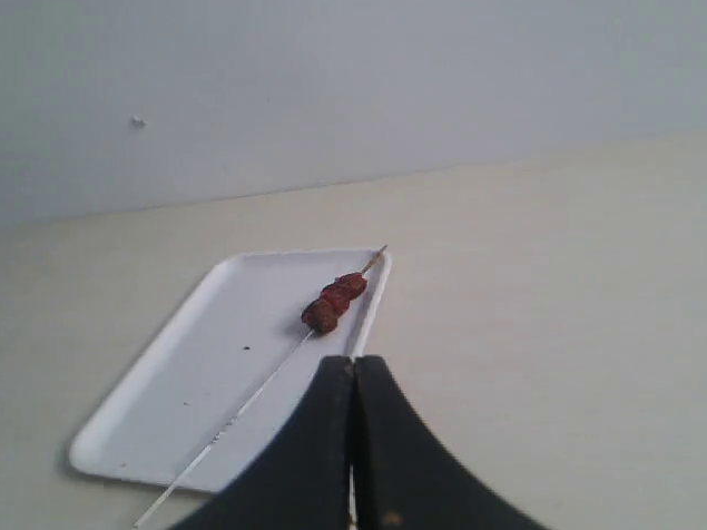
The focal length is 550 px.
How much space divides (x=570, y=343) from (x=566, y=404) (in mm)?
54

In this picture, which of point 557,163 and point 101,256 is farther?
point 101,256

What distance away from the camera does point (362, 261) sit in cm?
52.8

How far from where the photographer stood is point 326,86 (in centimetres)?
61.9

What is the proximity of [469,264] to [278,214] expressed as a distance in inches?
10.59

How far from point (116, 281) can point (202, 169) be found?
0.638ft

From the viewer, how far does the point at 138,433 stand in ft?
1.35

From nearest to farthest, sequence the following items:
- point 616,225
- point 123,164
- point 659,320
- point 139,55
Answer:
point 659,320, point 616,225, point 139,55, point 123,164

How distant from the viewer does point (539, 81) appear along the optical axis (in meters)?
0.57

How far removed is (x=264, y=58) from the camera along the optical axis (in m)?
0.61

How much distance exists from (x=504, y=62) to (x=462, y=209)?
0.16 metres

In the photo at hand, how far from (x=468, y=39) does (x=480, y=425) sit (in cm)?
39.2

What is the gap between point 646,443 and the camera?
318mm

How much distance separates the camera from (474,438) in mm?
344

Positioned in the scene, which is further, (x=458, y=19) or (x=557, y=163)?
(x=557, y=163)

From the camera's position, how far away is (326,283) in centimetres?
51.2

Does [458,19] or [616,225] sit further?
[458,19]

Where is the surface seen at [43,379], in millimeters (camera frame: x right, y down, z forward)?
(-273, 100, 493)

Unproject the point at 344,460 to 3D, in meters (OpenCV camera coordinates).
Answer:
(-0.001, 0.028, 0.081)

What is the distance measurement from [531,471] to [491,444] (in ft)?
0.09

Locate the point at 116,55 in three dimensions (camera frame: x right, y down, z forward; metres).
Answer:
(-0.284, -0.251, 0.652)

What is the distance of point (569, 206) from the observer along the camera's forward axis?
20.54 inches

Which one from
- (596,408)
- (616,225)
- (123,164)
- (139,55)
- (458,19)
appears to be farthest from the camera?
(123,164)
